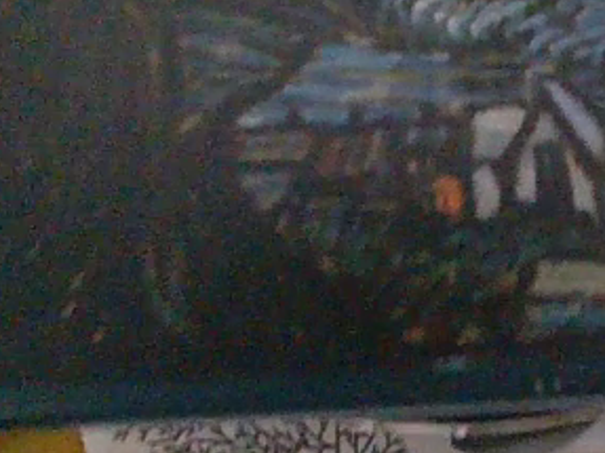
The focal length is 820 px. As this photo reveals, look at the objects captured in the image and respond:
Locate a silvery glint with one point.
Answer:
[544, 428]

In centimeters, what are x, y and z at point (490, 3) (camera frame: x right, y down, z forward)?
(1.4, -1.7, 5.9)

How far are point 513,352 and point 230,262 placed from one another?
0.80 inches

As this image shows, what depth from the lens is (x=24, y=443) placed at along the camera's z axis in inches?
3.49

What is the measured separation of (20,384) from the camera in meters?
0.059

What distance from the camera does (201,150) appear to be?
2.34 inches

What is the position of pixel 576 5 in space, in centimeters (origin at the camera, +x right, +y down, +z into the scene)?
(2.1, -1.7, 5.9)

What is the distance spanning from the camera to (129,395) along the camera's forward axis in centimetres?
5.8

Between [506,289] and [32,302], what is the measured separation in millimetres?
32

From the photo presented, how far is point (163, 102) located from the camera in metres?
0.060

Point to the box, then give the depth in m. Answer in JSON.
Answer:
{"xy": [428, 7], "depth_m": 0.059}

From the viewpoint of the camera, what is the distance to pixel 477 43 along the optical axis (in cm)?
5.9

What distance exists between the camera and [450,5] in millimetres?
59

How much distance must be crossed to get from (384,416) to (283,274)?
12mm

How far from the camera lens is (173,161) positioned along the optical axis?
6.0 cm
